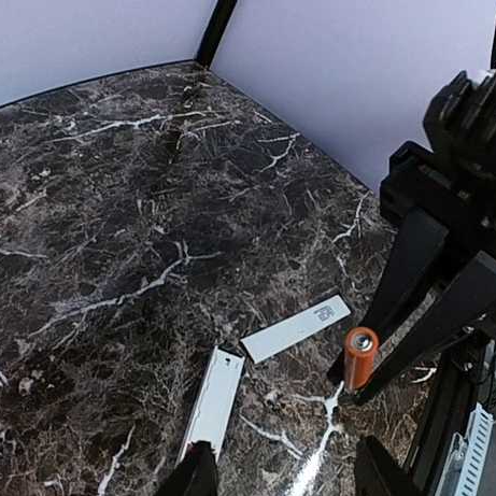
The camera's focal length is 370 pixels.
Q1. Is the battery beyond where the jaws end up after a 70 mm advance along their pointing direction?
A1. no

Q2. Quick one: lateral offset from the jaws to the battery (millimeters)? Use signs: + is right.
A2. 25

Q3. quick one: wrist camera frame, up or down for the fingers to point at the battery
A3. up

